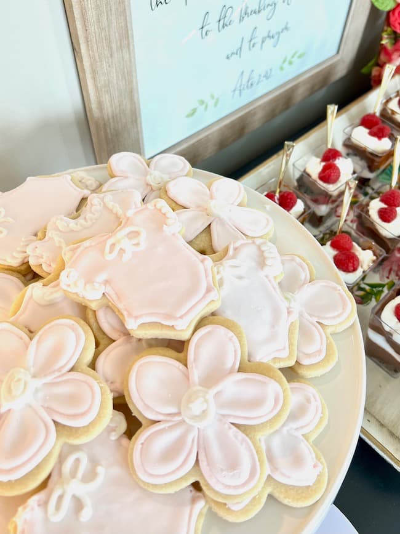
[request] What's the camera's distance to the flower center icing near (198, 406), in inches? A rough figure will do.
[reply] 14 in.
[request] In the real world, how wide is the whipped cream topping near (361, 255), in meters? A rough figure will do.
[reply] 0.04 m.
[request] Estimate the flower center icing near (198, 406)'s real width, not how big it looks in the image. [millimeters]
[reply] 16 mm.
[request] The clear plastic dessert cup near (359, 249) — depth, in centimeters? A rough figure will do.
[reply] 56 cm.
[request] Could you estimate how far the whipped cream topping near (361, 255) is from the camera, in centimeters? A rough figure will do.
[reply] 55 cm.
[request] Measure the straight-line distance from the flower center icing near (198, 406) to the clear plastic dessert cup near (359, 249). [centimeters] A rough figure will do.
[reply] 26 cm.
